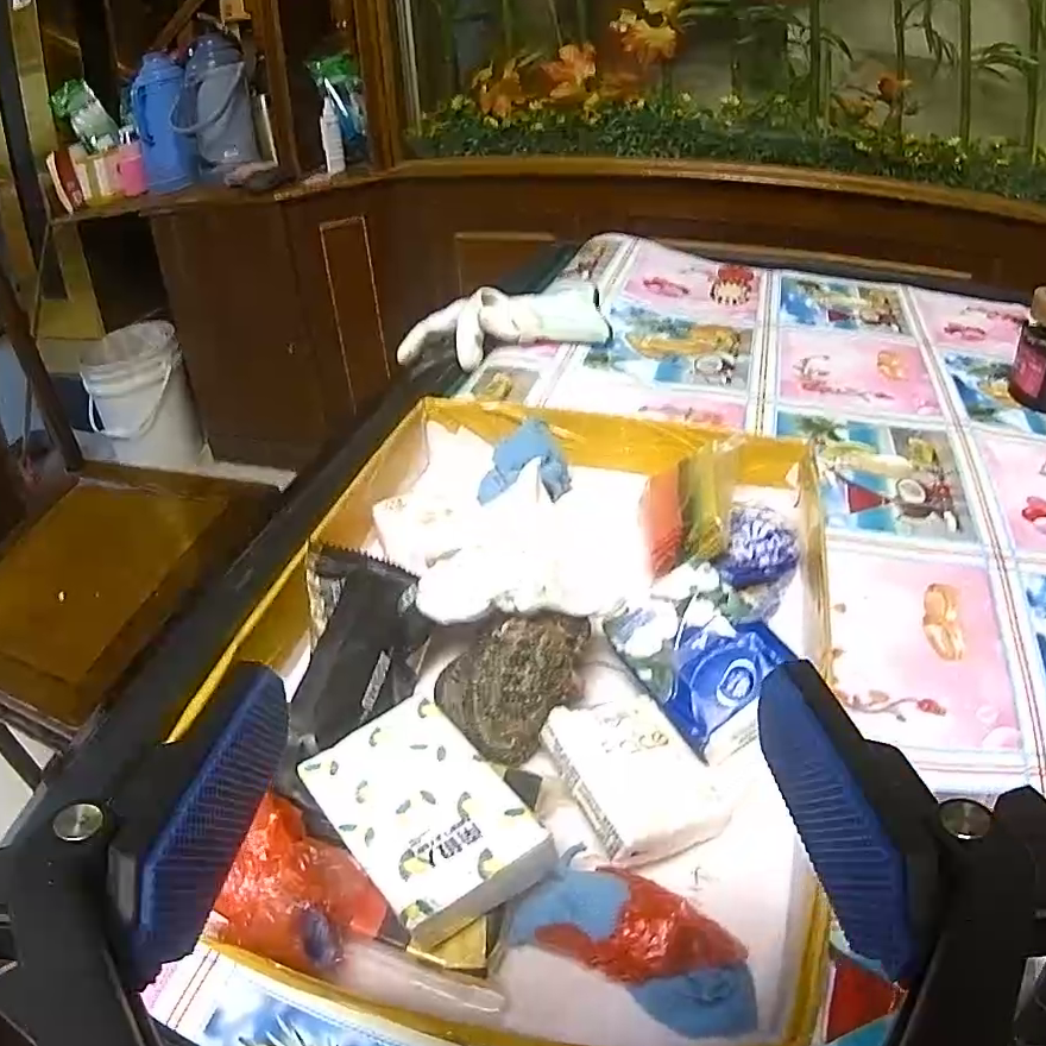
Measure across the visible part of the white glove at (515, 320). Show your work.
True span ~ 16.8 cm
Endpoints: (399, 345), (597, 304)
Span in pixels = sqrt((597 - 399)**2 + (345 - 304)**2) = 202 px
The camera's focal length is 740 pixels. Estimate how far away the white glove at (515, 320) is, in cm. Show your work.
Distance = focal length * true span / span in pixels = 740 * 16.8 / 202 = 61.5 cm
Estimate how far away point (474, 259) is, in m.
1.546
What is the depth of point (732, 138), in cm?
131.0
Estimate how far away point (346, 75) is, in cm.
144.6
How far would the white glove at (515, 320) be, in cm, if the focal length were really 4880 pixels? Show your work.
Distance = focal length * true span / span in pixels = 4880 * 16.8 / 202 = 405.9 cm
